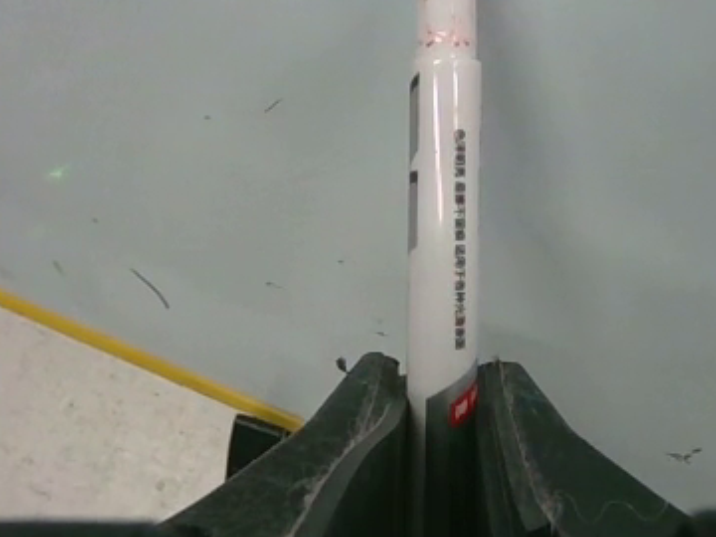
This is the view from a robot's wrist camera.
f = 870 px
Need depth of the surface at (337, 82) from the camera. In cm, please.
15.6
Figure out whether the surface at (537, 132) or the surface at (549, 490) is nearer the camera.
surface at (549, 490)
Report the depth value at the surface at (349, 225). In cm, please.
17.8
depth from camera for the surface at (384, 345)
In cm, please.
19.6
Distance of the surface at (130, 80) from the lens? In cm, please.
17.7
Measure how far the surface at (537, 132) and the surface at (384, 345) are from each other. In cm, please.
7.0
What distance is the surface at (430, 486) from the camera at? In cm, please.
11.3
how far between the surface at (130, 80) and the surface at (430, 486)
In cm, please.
10.7
